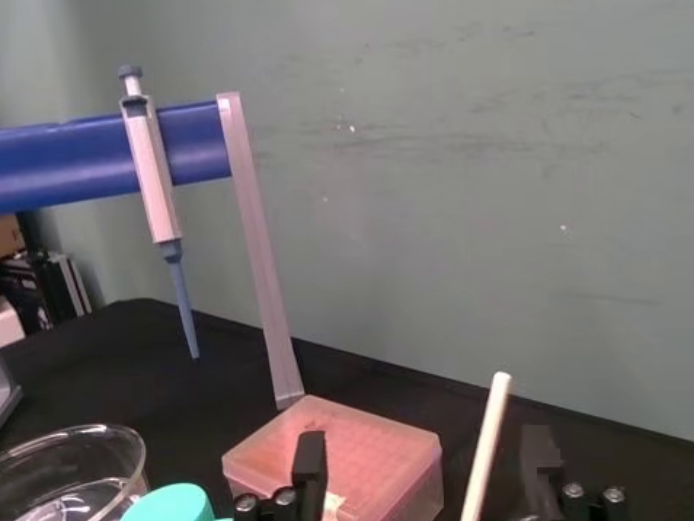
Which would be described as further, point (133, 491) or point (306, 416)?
point (306, 416)

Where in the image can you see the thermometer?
[480, 485]

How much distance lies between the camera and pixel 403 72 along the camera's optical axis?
766mm

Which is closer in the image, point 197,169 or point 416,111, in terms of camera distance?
point 197,169

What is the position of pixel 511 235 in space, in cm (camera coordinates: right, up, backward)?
(21.7, 3.4, -74.1)

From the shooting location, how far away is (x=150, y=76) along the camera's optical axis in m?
1.163

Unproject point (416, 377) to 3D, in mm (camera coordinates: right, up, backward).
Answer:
(65, -109, -532)

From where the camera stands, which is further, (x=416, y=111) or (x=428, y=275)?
(x=428, y=275)

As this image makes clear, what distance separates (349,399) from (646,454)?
24.5 cm

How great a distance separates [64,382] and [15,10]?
3.966 feet

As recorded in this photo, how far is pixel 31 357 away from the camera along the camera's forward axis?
0.727 m

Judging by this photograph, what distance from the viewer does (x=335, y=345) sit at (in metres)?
1.060

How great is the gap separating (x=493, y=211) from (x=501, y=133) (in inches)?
4.13

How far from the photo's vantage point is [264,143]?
3.296ft

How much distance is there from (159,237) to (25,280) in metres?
1.363

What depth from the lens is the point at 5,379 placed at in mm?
599

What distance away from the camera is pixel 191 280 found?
4.402 ft

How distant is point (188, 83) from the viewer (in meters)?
1.090
